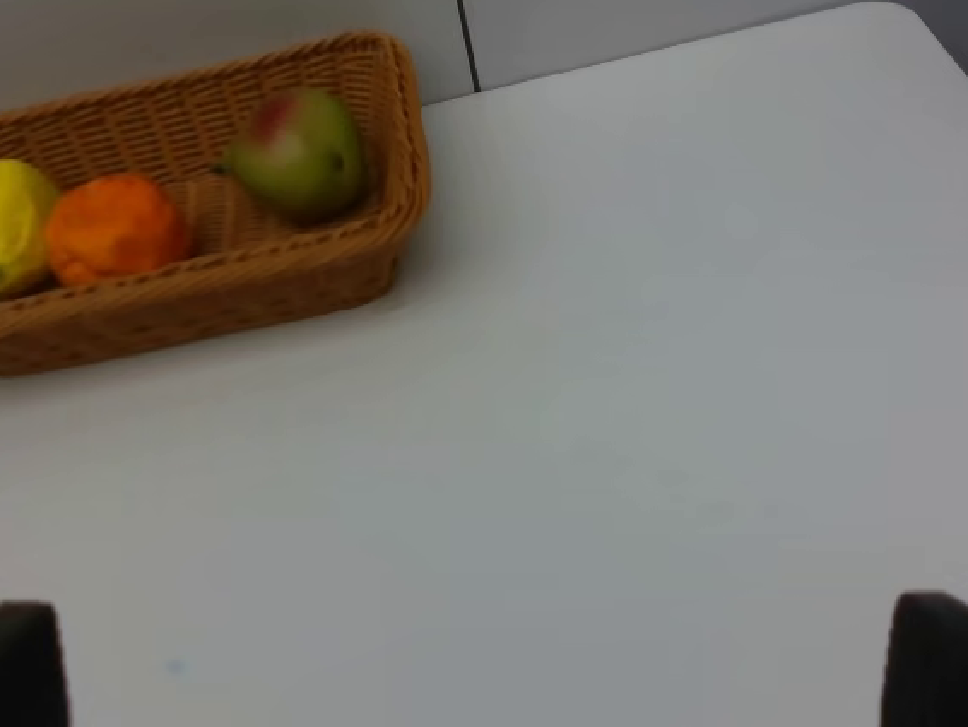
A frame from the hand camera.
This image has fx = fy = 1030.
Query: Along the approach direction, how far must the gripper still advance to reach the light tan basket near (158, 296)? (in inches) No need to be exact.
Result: about 15 in
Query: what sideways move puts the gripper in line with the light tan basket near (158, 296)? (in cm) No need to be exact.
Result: 14 cm to the left
